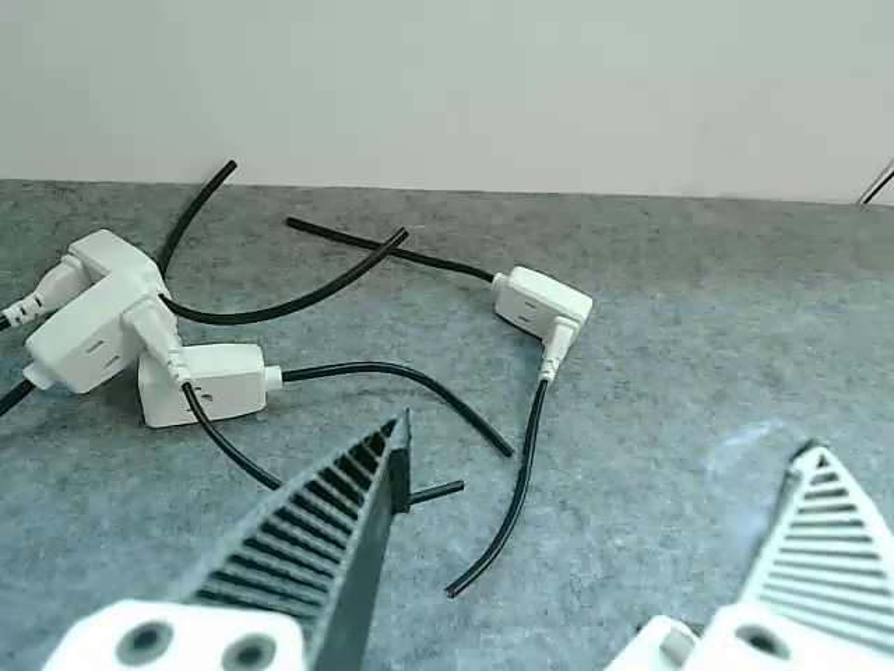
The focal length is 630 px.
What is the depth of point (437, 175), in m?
0.443
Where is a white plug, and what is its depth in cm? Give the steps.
Pixel: (538, 304)
Edge pixels: (497, 300), (573, 342)
Span in the image = sqrt((573 - 497)**2 + (342 - 300)**2) = 87 px
True span ~ 5.0 cm
Distance = focal length * true span / span in the image = 630 * 5.0 / 87 = 36.2 cm
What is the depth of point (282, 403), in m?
0.289
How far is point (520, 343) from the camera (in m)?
0.355
